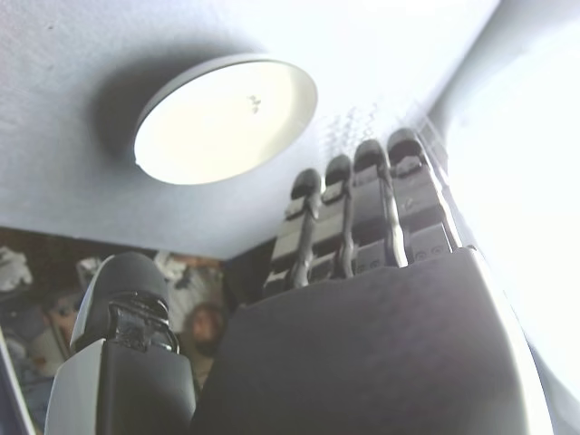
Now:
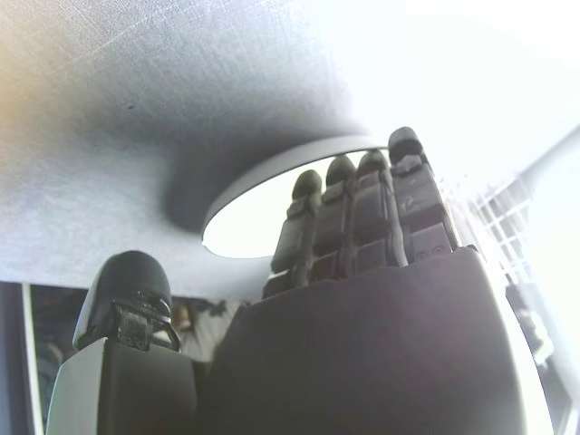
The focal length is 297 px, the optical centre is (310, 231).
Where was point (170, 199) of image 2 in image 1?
[100, 124]
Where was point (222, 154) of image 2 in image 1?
[137, 74]
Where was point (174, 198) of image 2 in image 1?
[103, 123]
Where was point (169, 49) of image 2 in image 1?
out of view
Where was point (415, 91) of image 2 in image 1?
[295, 13]
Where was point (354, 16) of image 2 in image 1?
out of view
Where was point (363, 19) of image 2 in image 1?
out of view
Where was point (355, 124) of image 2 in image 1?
[251, 45]
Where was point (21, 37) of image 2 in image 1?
out of view
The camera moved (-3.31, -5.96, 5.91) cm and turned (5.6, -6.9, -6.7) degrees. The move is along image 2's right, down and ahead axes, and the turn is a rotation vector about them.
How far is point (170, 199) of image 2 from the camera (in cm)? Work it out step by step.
Match in image 1: (100, 124)
Lens distortion: small
Without the rotation = (100, 124) rotated by (-5.6, 6.9, 6.7) degrees = (166, 143)
Shift in y = 143 - 199 = -56 px
Pixels from centre = 143 - 231 = -88 px
Depth = (focal length * move down - pixels from centre * move ahead) / shift = (297 * (-5.96) - (-88) * 5.91) / (-56) = (-1770.12 - (-520.08)) / (-56) = -1250.04 / (-56) = 22.3 cm
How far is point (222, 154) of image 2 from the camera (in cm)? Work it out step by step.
Match in image 1: (137, 74)
Lens distortion: small
Without the rotation = (137, 74) rotated by (-5.6, 6.9, 6.7) degrees = (204, 102)
Shift in y = 102 - 154 = -52 px
Pixels from centre = 102 - 231 = -129 px
Depth = (focal length * move down - pixels from centre * move ahead) / shift = (297 * (-5.96) - (-129) * 5.91) / (-52) = (-1770.12 - (-762.39)) / (-52) = -1007.73 / (-52) = 19.4 cm
